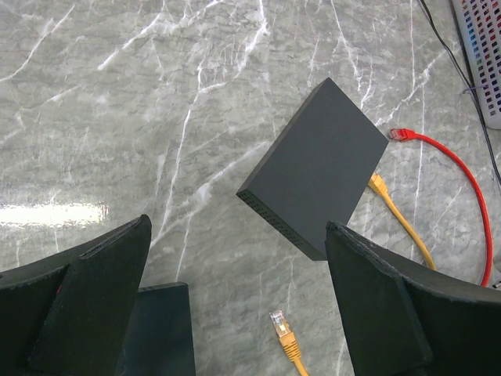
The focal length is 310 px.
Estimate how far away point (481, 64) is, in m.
0.461
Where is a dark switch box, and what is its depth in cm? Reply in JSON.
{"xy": [310, 179], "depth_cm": 28.1}
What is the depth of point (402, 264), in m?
0.091
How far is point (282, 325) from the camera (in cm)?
26.3
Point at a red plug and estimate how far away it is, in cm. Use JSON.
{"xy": [397, 133], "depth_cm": 36.7}
